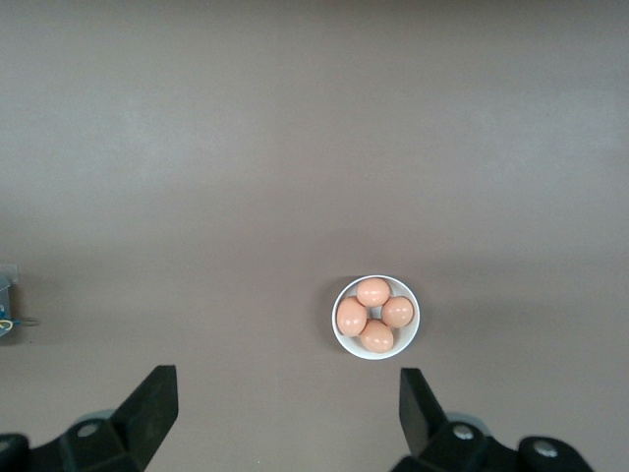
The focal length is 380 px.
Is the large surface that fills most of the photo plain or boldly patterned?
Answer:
It is plain, with no bold pattern.
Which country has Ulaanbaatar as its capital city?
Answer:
Ulaanbaatar is the capital city of Mongolia.
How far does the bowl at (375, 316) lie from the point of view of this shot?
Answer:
542 millimeters
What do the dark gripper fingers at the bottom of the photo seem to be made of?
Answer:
Black plastic or coated metal
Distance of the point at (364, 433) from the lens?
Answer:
585 millimeters
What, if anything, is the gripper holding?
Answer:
Nothing
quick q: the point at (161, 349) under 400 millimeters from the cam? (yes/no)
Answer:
no
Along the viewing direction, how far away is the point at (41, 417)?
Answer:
576 millimeters
